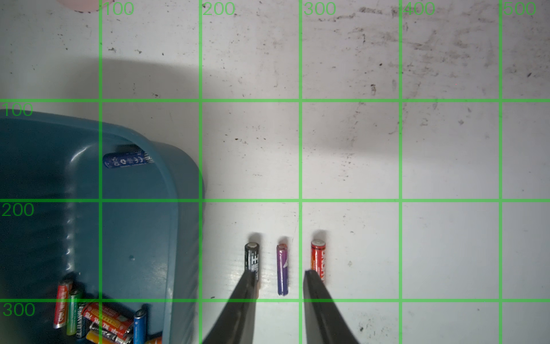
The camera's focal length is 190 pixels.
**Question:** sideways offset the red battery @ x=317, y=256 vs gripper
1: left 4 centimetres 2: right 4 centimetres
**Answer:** 2

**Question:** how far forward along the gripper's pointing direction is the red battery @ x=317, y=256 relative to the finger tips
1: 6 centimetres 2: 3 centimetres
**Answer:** 1

